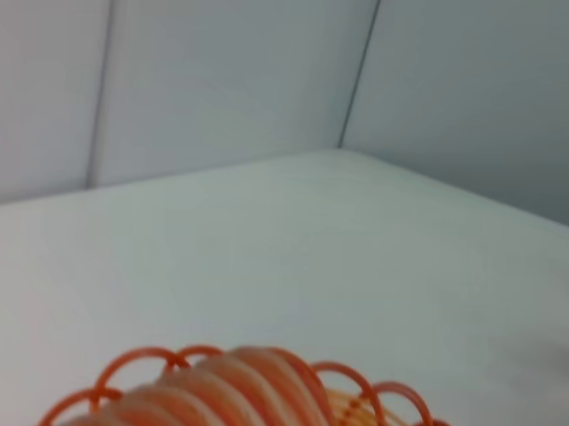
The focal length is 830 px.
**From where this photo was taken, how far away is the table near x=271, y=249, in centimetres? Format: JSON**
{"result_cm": 56.3}

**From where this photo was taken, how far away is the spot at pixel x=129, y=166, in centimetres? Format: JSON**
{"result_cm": 64.0}

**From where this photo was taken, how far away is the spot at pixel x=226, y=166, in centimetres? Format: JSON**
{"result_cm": 74.2}

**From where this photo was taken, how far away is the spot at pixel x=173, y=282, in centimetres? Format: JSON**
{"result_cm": 47.6}

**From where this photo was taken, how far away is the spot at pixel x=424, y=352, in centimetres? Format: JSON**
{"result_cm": 46.5}

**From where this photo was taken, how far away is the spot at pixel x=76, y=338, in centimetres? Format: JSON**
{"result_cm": 39.2}

